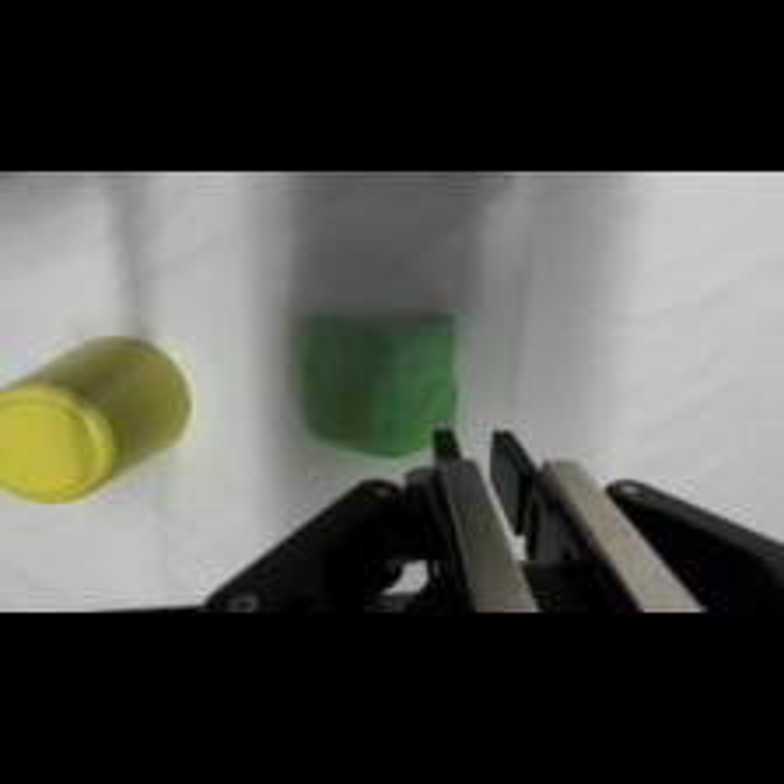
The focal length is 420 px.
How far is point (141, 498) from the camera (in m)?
0.28
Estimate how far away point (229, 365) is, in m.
0.27
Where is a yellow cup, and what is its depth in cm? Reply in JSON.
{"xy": [106, 407], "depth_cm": 19.9}
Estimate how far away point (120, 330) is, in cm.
25.4
